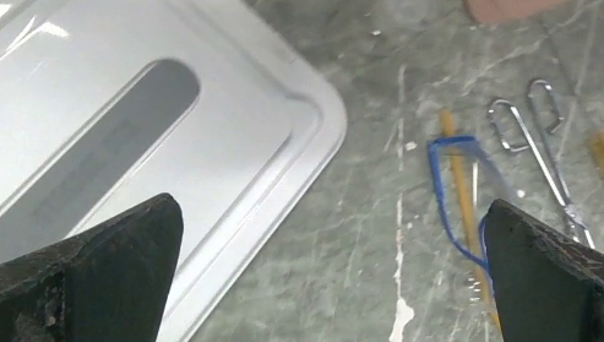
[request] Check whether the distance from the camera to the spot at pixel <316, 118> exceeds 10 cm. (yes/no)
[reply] yes
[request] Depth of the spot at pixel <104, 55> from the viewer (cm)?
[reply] 31.9
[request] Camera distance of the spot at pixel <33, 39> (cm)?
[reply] 30.8
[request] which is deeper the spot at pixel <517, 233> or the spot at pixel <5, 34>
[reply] spot at pixel <5, 34>
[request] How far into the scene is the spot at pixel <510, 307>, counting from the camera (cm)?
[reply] 12.0
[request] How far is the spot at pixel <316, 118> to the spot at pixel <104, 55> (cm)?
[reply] 13.8
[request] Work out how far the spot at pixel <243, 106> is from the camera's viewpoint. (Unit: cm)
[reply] 34.5
